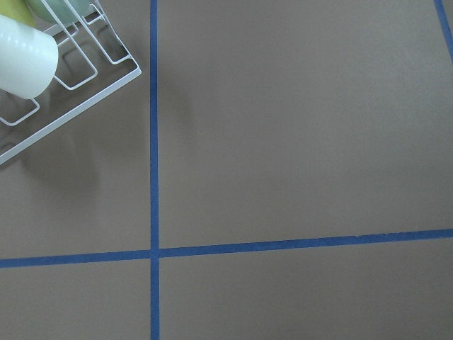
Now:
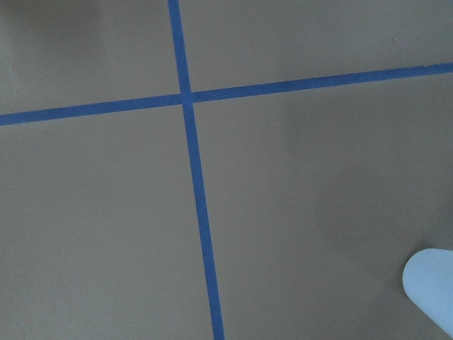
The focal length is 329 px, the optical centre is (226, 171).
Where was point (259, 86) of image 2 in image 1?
[214, 247]
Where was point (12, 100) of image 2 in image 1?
[22, 247]
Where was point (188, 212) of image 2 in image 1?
out of view
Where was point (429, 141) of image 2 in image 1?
[362, 304]
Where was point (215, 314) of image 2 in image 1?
out of view
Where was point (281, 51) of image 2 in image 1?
[233, 218]
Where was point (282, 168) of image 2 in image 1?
[229, 320]
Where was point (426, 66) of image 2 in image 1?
[357, 236]
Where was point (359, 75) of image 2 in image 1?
[299, 241]
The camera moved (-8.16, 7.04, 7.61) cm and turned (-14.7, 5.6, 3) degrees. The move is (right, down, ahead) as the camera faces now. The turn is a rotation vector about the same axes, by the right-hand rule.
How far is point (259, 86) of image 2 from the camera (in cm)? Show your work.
Match in image 1: (214, 247)
Lens distortion: small
Without the rotation = (214, 247) rotated by (14.7, -5.6, -3) degrees = (184, 163)
Disparity in y = 163 − 86 = 77 px
Pixels from centre = 163 − 171 = -8 px
Depth = (focal length × move down − pixels from centre × move ahead) ÷ disparity = (329 × 7.04 − (-8) × 7.61) ÷ 77 = (2316.16 − (-60.88)) ÷ 77 = 2377.04 ÷ 77 = 30.9 cm
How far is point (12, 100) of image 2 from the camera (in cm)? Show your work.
Match in image 1: (22, 247)
Lens distortion: small
Without the rotation = (22, 247) rotated by (14.7, -5.6, -3) degrees = (-16, 175)
Disparity in y = 175 − 100 = 75 px
Pixels from centre = 175 − 171 = 4 px
Depth = (focal length × move down − pixels from centre × move ahead) ÷ disparity = (329 × 7.04 − 4 × 7.61) ÷ 75 = (2316.16 − 30.44) ÷ 75 = 2285.72 ÷ 75 = 30.5 cm
